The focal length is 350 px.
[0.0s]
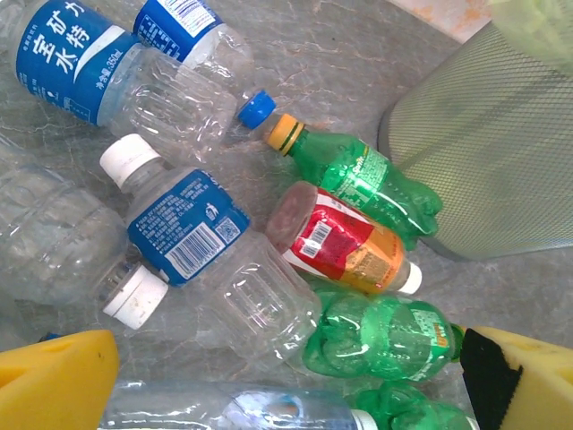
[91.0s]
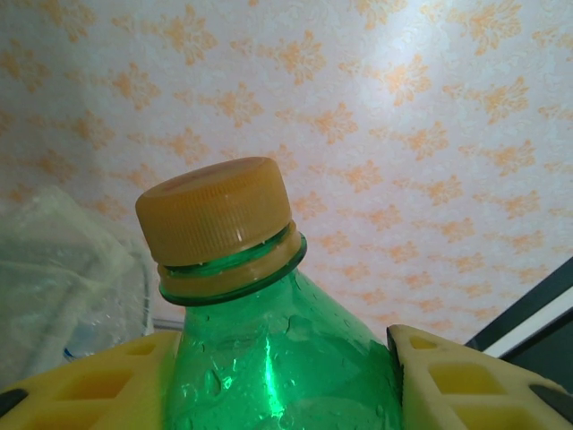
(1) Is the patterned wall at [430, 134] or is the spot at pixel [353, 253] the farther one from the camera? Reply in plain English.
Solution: I'd go with the spot at pixel [353, 253].
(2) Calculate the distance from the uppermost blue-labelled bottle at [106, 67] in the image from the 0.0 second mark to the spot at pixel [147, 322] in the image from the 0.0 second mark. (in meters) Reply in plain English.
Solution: The distance is about 0.154 m.
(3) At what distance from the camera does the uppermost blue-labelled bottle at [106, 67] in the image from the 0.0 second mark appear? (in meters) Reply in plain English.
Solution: 0.199 m.
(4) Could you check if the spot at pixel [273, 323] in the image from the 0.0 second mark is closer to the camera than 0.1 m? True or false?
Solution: false
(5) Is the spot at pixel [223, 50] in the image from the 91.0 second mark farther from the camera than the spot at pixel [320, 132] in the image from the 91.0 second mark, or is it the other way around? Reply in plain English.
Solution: The more distant is the spot at pixel [320, 132] in the image from the 91.0 second mark.
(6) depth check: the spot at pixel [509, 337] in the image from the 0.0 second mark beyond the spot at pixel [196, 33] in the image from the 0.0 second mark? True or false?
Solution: false
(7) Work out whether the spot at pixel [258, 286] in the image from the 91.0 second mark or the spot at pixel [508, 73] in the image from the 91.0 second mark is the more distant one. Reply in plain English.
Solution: Probably the spot at pixel [508, 73] in the image from the 91.0 second mark.
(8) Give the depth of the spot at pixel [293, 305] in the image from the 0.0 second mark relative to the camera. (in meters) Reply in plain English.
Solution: About 0.206 m from the camera.
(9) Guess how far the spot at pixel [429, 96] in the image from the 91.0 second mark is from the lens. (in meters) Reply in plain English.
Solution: The depth is 0.410 m.
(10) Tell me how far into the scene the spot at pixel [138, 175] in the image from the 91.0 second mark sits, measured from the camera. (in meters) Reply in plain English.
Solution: It's about 0.507 m away.
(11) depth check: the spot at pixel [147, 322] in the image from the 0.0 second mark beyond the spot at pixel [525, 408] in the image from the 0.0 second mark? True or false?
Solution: true
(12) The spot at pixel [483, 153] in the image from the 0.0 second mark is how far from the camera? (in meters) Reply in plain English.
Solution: The depth is 0.282 m.
